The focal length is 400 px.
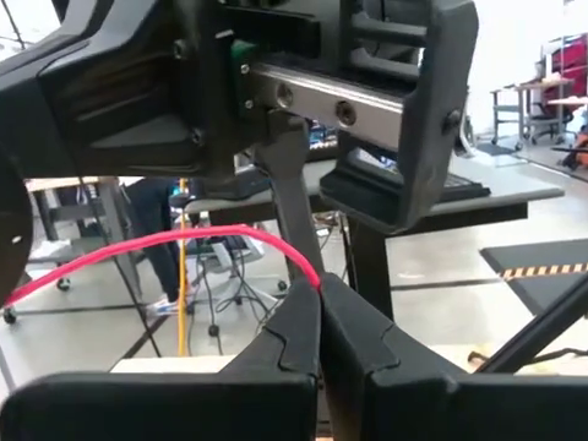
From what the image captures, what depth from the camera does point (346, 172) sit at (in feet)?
0.374

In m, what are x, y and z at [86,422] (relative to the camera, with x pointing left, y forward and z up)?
(0.019, 0.035, -0.018)

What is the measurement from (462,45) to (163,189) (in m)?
2.328

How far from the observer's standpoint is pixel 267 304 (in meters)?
2.424

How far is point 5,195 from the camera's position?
0.090 meters

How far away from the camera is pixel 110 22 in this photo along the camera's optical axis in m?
0.099

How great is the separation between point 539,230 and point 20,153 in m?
3.402

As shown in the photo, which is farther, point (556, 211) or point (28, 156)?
point (556, 211)

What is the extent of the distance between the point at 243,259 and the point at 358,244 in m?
1.482

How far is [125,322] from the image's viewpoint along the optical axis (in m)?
2.492

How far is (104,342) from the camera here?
228.4cm

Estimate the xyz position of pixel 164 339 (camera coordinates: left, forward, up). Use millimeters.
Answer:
(751, 2273, -694)

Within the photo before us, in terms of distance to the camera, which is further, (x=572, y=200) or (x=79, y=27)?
(x=572, y=200)

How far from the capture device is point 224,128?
0.112m

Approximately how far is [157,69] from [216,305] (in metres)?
2.507

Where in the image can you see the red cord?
[183, 234]

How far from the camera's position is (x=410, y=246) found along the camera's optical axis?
3038 mm

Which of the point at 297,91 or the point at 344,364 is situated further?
the point at 297,91
